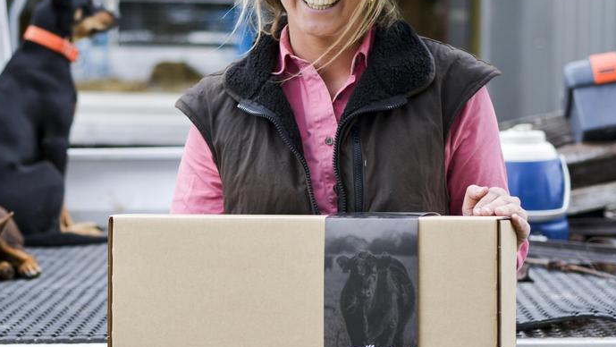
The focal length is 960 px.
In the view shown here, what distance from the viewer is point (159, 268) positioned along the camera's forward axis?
61.4 inches

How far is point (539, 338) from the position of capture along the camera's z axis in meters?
2.18

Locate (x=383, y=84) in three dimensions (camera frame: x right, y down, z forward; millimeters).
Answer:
(146, -173, 1880)

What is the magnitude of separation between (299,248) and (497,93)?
19.1ft

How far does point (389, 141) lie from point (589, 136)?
88.1 inches

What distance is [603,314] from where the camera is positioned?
7.85 ft

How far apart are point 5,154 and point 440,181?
2476mm

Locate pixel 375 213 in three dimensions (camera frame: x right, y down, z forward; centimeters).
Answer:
(12, 7, 173)

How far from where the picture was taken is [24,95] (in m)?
4.06

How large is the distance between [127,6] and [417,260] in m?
6.01

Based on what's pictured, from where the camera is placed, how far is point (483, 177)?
6.48 ft

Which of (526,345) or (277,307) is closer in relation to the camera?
(277,307)

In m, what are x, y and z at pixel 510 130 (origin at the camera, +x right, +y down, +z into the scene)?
(0.69, -0.15, 3.37)

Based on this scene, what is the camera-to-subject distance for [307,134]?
196 cm

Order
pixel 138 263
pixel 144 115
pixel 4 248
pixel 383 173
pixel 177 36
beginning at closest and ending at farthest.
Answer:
pixel 138 263 → pixel 383 173 → pixel 4 248 → pixel 144 115 → pixel 177 36

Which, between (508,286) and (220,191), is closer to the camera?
(508,286)

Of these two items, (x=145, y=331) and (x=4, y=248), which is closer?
(x=145, y=331)

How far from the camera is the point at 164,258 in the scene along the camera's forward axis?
156 cm

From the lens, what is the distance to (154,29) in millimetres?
7361

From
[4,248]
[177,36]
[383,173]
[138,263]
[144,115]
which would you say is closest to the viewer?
[138,263]

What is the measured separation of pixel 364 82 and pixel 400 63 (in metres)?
0.09

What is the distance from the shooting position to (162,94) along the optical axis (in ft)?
22.2

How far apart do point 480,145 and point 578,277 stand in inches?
48.4
